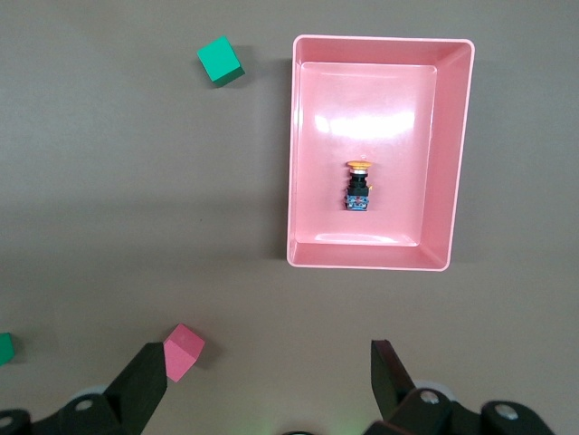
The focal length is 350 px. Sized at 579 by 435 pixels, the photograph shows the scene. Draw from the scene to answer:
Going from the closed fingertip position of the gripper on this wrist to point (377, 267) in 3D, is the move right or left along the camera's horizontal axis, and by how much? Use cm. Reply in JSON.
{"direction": "right", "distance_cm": 13.9}

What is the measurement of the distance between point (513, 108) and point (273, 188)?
41.3cm

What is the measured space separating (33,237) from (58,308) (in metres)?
0.14

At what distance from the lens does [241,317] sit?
649mm

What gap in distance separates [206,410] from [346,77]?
2.205 ft

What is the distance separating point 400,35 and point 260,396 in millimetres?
690

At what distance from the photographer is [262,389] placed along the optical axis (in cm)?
67.8

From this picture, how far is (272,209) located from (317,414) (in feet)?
1.37

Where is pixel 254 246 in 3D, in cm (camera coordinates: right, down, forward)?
(-6.6, 4.8, 62.1)

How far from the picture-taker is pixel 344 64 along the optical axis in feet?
1.83

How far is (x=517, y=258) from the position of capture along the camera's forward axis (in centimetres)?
61.3

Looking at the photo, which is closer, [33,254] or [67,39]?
[67,39]

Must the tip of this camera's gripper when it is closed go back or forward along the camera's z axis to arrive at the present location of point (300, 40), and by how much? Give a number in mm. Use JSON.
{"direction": "forward", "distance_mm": 310}

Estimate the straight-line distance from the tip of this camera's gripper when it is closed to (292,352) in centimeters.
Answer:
53.2

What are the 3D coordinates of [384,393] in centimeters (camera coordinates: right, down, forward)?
(3.4, 6.4, 12.8)

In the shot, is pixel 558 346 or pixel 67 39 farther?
pixel 558 346

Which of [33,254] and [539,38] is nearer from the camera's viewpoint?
[539,38]

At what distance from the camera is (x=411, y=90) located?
0.56m

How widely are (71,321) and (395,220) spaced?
63.2 cm

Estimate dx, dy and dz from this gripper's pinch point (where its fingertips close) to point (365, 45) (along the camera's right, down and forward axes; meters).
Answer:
(0.113, -0.301, 0.323)

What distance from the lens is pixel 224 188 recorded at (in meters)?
0.60

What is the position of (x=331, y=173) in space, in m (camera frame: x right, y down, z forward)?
(0.067, -0.077, 0.593)

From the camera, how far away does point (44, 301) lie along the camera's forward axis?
652mm

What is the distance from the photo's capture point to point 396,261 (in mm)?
546

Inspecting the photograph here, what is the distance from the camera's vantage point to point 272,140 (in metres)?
0.58
